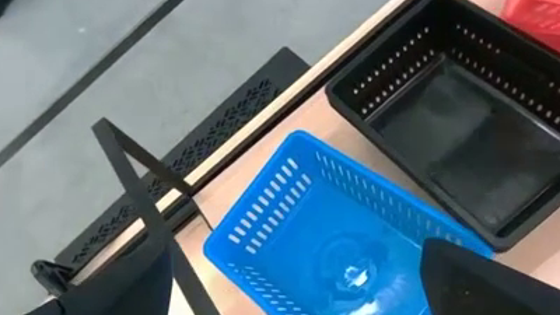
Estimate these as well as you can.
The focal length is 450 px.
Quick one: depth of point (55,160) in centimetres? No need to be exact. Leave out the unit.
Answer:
177
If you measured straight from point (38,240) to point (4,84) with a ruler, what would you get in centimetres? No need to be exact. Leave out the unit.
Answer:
89
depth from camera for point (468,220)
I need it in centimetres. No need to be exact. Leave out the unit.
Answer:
28
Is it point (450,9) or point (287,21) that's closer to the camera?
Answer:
point (450,9)
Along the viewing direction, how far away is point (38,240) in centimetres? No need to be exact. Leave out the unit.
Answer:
163
